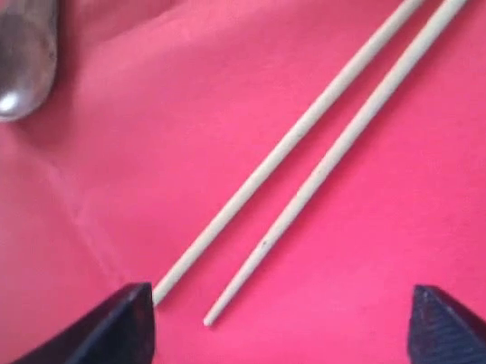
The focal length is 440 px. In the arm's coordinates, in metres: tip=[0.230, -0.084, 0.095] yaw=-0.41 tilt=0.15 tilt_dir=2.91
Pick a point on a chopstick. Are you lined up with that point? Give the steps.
Chopstick: at (367, 115)
Going straight down, the gripper lands at: (316, 184)
Offset right in the picture: about 0.021 m
Offset up in the picture: about 0.033 m
Picture right, in the arm's axes = (cos(yaw), sin(yaw)) = (cos(-0.41), sin(-0.41)) = (0.917, -0.399)
Picture up, in the arm's axes = (-sin(yaw), cos(yaw)) = (0.399, 0.917)
Move = offset right * picture right + offset up * picture up = 0.021 * (0.917, -0.399) + 0.033 * (0.399, 0.917) = (0.032, 0.022) m
Target = tip + move = (0.230, -0.084) + (0.032, 0.022) = (0.262, -0.062) m
Length of the move = sqrt(0.032^2 + 0.022^2) = 0.039 m
Lined up (within 0.02 m)? 0.039 >= 0.02, so no
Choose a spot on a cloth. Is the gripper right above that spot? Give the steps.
Cloth: at (176, 94)
Going straight down, the gripper lands at: (316, 184)
Offset right in the picture: about -0.068 m
Offset up in the picture: about 0.039 m
Picture right, in the arm's axes = (cos(yaw), sin(yaw)) = (cos(-0.41), sin(-0.41)) = (0.917, -0.399)
Picture up, in the arm's axes = (-sin(yaw), cos(yaw)) = (0.399, 0.917)
Move = offset right * picture right + offset up * picture up = -0.068 * (0.917, -0.399) + 0.039 * (0.399, 0.917) = (-0.047, 0.063) m
Target = tip + move = (0.230, -0.084) + (-0.047, 0.063) = (0.183, -0.021) m
Length of the move = sqrt((-0.047)^2 + 0.063^2) = 0.079 m
Lined up (within 0.02 m)? 0.079 >= 0.02, so no
